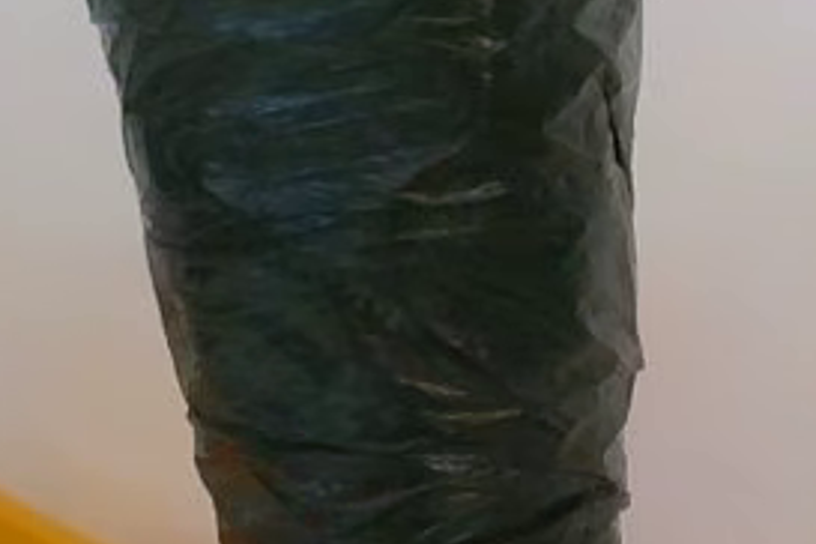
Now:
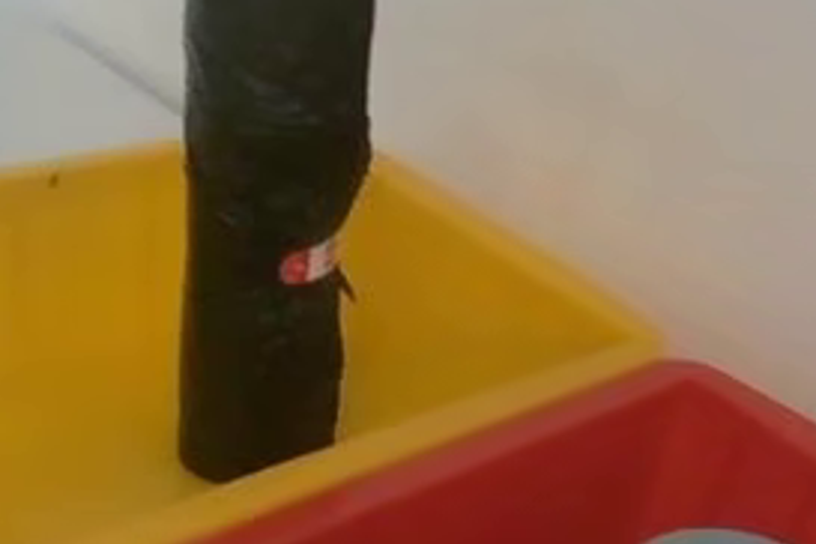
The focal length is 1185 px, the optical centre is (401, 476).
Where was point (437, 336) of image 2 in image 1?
out of view
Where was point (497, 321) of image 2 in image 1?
out of view
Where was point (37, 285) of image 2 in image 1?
out of view
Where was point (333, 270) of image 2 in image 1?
out of view
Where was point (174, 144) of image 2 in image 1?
out of view
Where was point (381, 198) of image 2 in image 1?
out of view
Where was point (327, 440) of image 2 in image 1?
out of view
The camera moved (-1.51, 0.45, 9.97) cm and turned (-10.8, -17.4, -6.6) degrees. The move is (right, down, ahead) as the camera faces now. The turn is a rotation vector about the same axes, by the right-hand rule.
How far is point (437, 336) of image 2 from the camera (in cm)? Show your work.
Match in image 1: out of view, so can't triangulate
Depth by eye ≈ 38.8 cm
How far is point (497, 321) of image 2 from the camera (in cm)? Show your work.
Match in image 1: out of view, so can't triangulate
Depth by eye ≈ 36.7 cm
